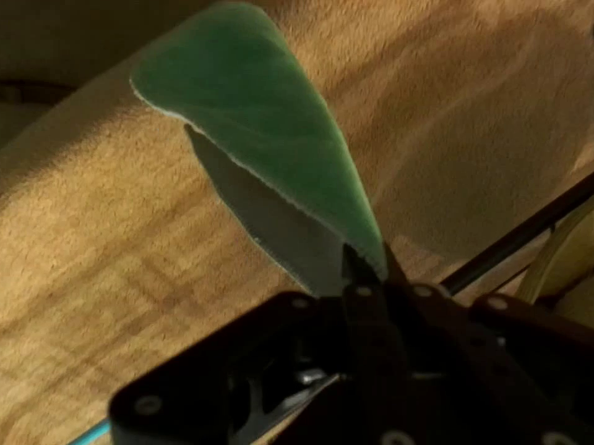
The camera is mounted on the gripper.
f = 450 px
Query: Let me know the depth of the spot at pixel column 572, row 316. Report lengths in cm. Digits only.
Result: 37.8
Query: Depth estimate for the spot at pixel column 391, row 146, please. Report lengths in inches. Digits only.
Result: 17.1
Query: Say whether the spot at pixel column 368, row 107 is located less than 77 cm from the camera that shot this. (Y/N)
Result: Y
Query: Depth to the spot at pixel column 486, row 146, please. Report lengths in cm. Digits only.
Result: 48.2
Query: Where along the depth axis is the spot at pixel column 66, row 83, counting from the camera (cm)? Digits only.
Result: 98.3
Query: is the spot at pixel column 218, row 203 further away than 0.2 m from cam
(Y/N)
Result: Y
